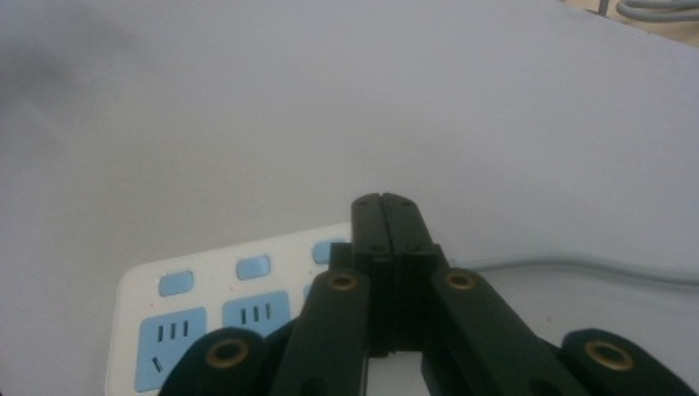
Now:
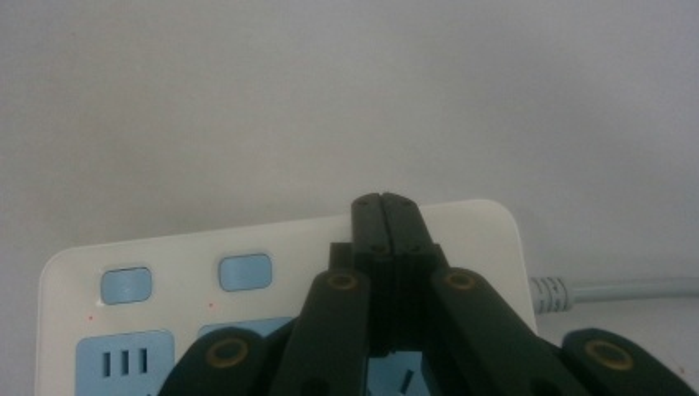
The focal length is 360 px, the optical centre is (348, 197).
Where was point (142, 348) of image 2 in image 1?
[185, 321]
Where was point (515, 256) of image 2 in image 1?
hidden
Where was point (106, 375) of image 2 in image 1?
[159, 340]
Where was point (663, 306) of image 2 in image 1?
[529, 279]
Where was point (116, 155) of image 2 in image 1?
[163, 221]
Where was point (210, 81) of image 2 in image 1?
[227, 172]
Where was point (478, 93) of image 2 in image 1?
[396, 166]
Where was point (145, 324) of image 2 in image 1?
[187, 305]
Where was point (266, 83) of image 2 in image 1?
[264, 170]
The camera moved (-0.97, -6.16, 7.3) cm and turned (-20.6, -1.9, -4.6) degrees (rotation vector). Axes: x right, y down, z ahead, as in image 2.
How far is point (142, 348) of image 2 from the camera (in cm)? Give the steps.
In image 1: (185, 321)
Lens distortion: small
Without the rotation = (185, 321) rotated by (20.6, 1.9, 4.6) degrees = (203, 174)
Shift in y = 174 - 348 = -174 px
Pixels from centre = 174 - 197 = -23 px
Depth = (focal length * move down - pixels from centre * move ahead) / shift = (360 * (-6.16) - (-23) * 7.3) / (-174) = (-2217.6 - (-167.9)) / (-174) = -2049.7 / (-174) = 11.8 cm
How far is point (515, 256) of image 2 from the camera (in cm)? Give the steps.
In image 1: hidden, so can't triangulate
Depth ≈ 11.7 cm
